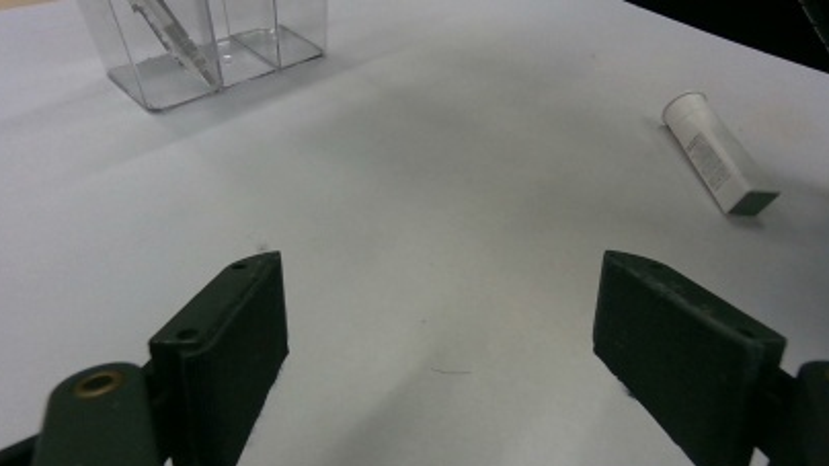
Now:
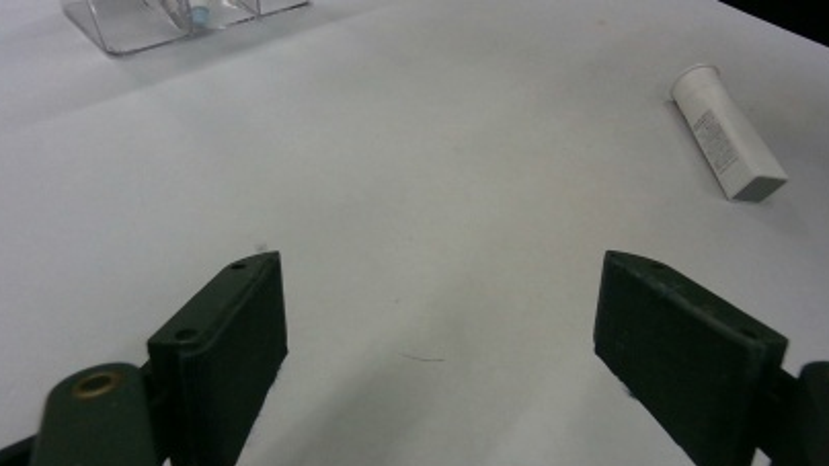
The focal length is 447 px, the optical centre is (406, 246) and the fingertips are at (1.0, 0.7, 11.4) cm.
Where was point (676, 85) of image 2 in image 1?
[667, 111]
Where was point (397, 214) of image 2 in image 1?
[412, 238]
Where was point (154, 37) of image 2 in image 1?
[189, 94]
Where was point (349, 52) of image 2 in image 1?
[363, 96]
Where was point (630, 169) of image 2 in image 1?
[630, 190]
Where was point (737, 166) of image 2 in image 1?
[731, 182]
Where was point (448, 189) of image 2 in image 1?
[458, 214]
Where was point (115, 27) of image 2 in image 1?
[155, 86]
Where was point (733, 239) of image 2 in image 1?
[732, 250]
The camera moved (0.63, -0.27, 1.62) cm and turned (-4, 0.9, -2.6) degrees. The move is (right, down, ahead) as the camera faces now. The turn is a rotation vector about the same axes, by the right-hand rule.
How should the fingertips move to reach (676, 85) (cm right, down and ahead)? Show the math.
Match in image 1: (667, 111)
Lens distortion: small
Without the rotation = (667, 111) rotated by (4, -0.9, 2.6) degrees = (670, 90)
Shift in x = 670 - 676 = -6 px, too small to triangulate
Estimated depth ≈ 27.0 cm
Right of the camera ≈ 16.5 cm
Down from the camera ≈ -9.9 cm
From the fingertips = (right, down, depth) - fingertips = (16.5, -9.9, 27.0) - (1.0, 0.7, 11.4) = (15.5, -10.6, 15.6) cm
Between the fingers? no
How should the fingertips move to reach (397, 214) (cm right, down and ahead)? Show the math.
Match in image 1: (412, 238)
Lens distortion: small
Without the rotation = (412, 238) rotated by (4, -0.9, 2.6) degrees = (406, 207)
Shift in x = 406 - 397 = 9 px, too small to triangulate
Estimated depth ≈ 18.8 cm
Right of the camera = (x - centre x) × depth / focal length = (397 - 406) × 18.8 / 447 = -0.4 cm
Down from the camera = (y - centre y) × depth / focal length = (214 - 246) × 18.8 / 447 = -1.3 cm
From the fingertips = (right, down, depth) - fingertips = (-0.4, -1.3, 18.8) - (1.0, 0.7, 11.4) = (-1.4, -2.0, 7.4) cm
Between the fingers? no
